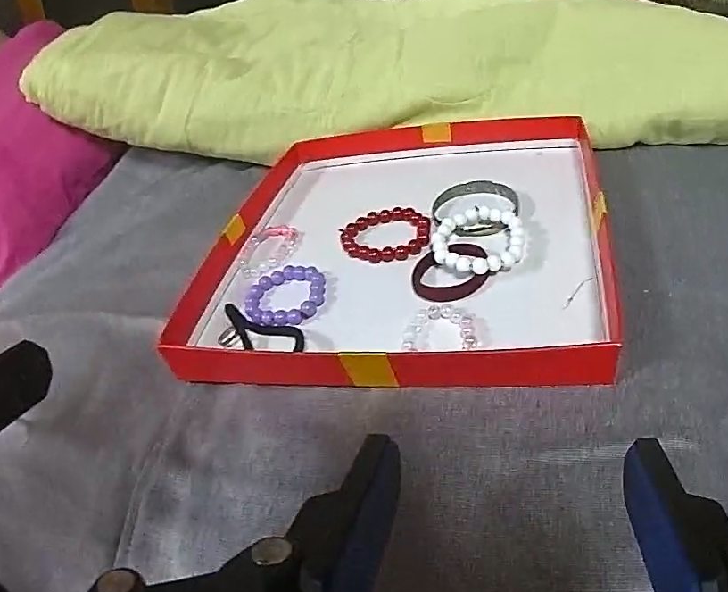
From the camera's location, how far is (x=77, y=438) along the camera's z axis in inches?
12.68

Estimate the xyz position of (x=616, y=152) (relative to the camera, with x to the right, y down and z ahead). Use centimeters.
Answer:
(21.2, -12.7, 42.4)

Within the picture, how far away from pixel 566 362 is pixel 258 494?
6.51 inches

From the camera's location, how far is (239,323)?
13.06 inches

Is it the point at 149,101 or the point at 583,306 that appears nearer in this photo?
the point at 583,306

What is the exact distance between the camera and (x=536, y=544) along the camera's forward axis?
0.663 feet

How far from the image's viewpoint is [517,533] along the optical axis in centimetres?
20.9

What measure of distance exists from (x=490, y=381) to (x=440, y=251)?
0.347 ft

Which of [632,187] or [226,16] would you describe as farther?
[226,16]

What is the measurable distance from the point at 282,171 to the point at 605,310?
312 millimetres

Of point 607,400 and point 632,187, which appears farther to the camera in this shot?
point 632,187

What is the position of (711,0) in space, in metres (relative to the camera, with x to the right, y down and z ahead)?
(0.587, -0.550, 0.735)

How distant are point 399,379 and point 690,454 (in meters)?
0.149

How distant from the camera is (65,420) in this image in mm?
338

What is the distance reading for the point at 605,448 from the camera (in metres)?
0.225

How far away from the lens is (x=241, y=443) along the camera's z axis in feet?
0.941

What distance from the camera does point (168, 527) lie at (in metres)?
0.257
